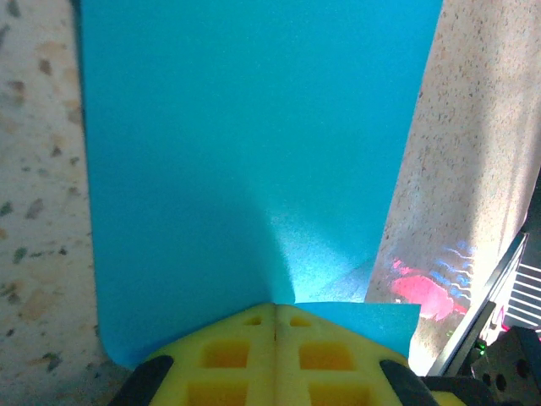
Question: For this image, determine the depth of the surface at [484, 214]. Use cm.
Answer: ~27.5 centimeters

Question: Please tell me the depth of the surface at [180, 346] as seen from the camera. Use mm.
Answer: ~68 millimeters

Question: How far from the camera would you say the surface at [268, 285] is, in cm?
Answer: ~9.2 centimeters

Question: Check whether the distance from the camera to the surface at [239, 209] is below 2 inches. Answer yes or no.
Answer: no

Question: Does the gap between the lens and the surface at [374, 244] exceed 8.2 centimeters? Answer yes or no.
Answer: yes

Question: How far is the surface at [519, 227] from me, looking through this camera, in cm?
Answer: ~47.0 centimeters

